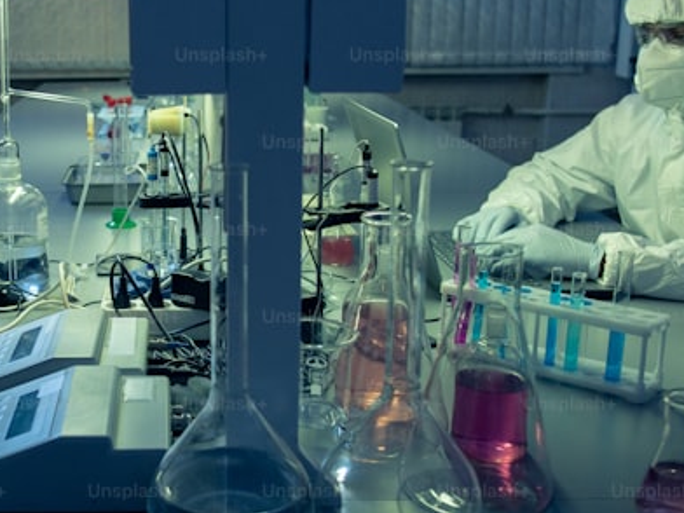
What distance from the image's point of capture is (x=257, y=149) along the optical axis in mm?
872

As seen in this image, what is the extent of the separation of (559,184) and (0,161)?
145cm

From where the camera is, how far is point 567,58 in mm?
4696

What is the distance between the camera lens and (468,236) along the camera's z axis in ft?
3.55

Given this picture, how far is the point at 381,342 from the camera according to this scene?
109cm

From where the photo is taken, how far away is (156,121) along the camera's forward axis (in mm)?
1926

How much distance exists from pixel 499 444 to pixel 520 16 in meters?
3.81

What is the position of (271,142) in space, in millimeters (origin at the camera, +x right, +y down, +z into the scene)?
(-63, -99, 874)

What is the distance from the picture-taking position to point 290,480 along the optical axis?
85cm

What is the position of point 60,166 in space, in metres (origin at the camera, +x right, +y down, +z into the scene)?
(-0.79, -0.25, 2.74)

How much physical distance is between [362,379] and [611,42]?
12.7ft

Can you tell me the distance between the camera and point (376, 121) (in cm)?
191

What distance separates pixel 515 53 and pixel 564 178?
6.98ft

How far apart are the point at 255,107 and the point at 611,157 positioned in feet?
6.63

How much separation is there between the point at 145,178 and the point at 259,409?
1.29 metres

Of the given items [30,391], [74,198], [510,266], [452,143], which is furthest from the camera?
[452,143]

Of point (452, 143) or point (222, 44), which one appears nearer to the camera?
point (222, 44)

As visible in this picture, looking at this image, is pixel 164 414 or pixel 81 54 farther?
pixel 81 54

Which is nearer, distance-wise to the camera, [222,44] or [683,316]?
[222,44]

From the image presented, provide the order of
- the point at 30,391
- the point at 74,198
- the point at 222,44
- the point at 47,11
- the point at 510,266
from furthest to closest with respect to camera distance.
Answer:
the point at 47,11
the point at 74,198
the point at 510,266
the point at 30,391
the point at 222,44

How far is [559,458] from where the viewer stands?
3.81ft

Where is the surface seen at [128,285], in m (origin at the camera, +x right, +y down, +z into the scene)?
(-0.33, 0.04, 1.52)

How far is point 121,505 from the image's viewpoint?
92cm
